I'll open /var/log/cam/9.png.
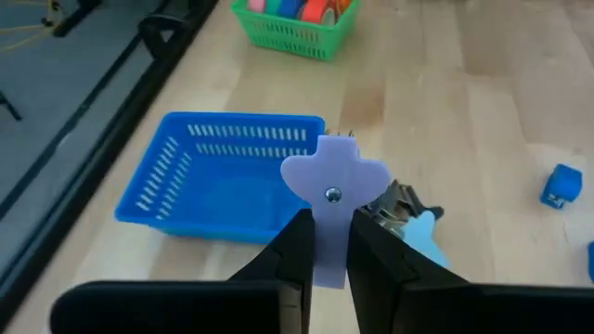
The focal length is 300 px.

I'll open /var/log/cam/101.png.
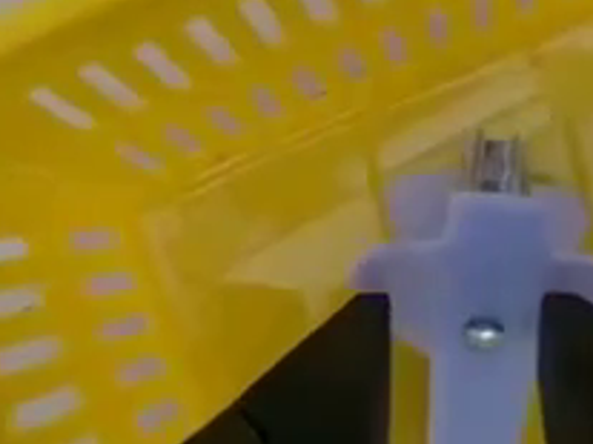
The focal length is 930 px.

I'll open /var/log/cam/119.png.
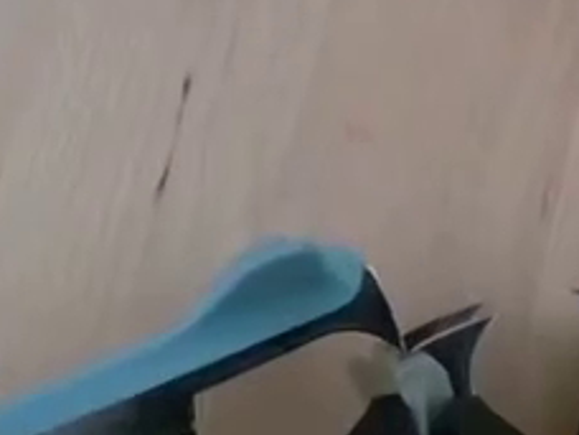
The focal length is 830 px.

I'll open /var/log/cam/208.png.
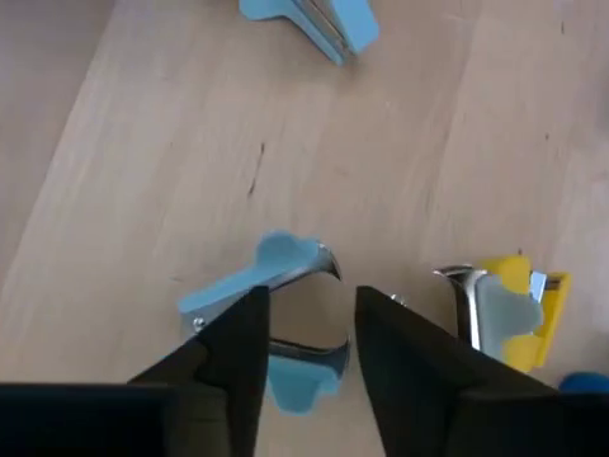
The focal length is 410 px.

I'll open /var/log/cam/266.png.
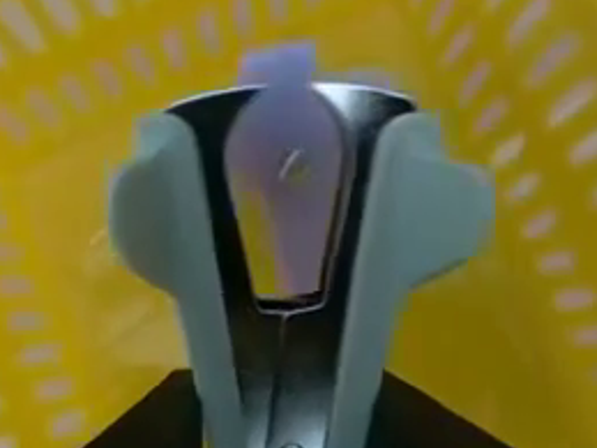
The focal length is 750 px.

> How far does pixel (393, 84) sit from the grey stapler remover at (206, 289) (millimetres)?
80 millimeters
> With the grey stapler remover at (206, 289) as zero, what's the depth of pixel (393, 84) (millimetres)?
65 millimeters
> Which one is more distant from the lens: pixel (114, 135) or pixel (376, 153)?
Pixel (114, 135)
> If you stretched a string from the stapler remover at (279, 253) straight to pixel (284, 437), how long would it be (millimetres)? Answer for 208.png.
65 millimeters
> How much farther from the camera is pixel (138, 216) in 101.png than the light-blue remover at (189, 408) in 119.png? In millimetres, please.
34 millimeters
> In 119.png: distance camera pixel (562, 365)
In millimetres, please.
135 millimeters
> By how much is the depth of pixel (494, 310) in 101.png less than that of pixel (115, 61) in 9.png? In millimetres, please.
1730 millimeters
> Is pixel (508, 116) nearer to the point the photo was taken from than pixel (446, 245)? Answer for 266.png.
No
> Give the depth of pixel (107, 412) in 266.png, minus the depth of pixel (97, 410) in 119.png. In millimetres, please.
27 millimeters
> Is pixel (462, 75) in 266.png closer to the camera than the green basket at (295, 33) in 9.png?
Yes
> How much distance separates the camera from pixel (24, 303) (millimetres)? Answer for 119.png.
140 millimeters
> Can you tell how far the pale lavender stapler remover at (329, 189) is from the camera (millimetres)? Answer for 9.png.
94 millimeters
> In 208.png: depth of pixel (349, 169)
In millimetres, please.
156 millimeters
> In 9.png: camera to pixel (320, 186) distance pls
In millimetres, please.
94 millimeters
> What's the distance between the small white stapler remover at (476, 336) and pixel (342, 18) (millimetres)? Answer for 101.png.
45 millimeters
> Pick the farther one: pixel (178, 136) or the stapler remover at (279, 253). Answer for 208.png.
Pixel (178, 136)
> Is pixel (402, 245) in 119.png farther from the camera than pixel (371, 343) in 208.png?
Yes
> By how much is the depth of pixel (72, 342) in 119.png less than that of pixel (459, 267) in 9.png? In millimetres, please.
100 millimeters
